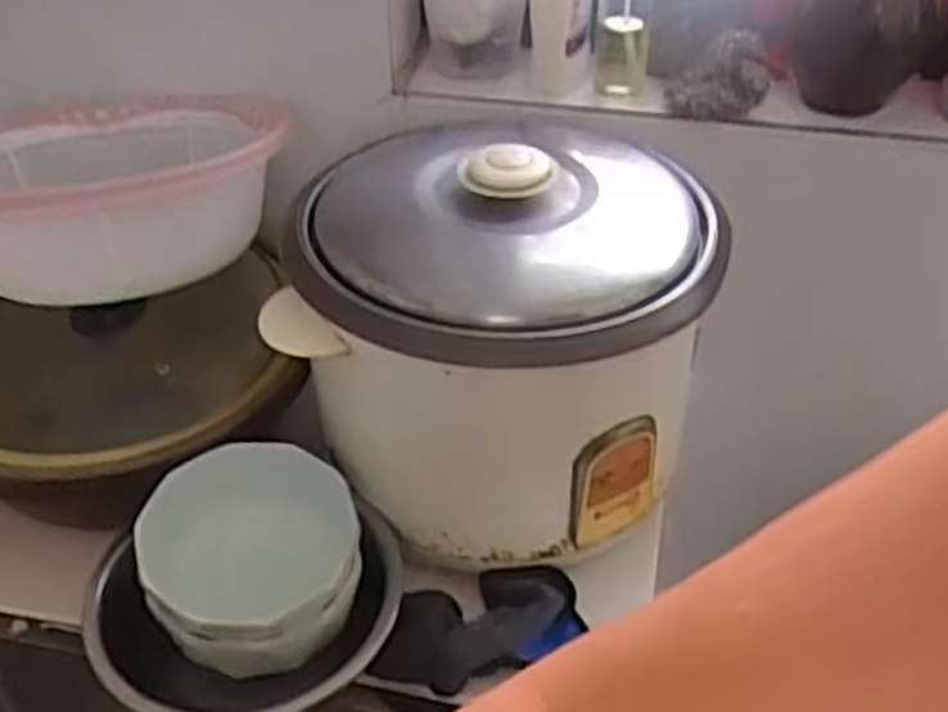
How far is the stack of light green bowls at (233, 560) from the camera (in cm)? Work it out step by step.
Opposite edges: (242, 441), (242, 680)
Physical size ≈ 16.0 cm
Size in the image = 680 - 441 = 239 px
Focal length ≈ 1010 px
Depth = focal length · physical size / size in the image = 1010 · 16.0 / 239 = 67.6 cm
